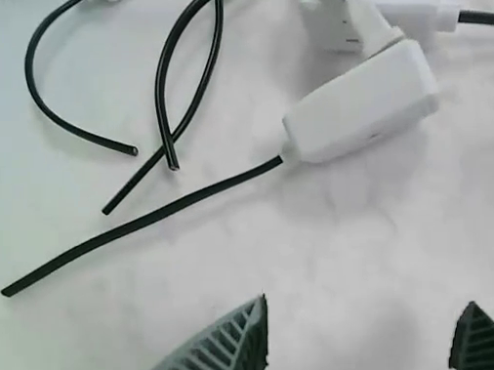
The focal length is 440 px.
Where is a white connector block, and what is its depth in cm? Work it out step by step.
Pixel: (389, 93)
Edge pixels: (289, 141), (430, 71)
Size in the image = sqrt((430 - 289)^2 + (141 - 71)^2) = 157 px
Real size: about 4.9 cm
Distance from the camera = focal length * real size / size in the image = 440 * 4.9 / 157 = 13.7 cm
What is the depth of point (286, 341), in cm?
15.1
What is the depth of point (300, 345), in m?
0.150
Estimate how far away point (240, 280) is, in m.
0.163
